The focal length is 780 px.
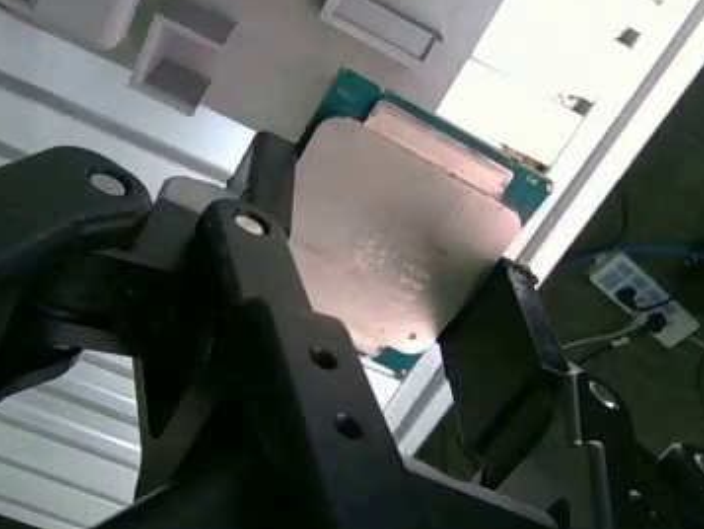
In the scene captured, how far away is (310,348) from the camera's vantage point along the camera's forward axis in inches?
3.37

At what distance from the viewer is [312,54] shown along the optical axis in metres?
0.385

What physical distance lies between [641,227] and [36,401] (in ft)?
3.611

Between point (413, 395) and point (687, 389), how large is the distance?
122.1 centimetres

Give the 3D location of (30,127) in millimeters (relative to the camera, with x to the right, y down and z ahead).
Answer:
(-173, -74, 415)

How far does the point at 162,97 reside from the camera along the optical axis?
36.0 cm

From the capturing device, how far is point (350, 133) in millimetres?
135

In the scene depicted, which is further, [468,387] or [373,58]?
[373,58]

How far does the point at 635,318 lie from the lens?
1427 mm

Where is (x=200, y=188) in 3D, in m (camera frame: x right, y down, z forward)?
(-0.024, -0.012, 0.125)

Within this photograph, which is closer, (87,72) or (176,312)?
(176,312)

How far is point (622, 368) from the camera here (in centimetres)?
151.3

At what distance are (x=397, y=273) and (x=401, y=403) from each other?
14.54 inches

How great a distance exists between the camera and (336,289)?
15.1cm

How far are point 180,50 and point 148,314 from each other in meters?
0.305

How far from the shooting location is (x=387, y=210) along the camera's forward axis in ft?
0.467

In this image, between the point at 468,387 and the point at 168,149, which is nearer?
the point at 468,387
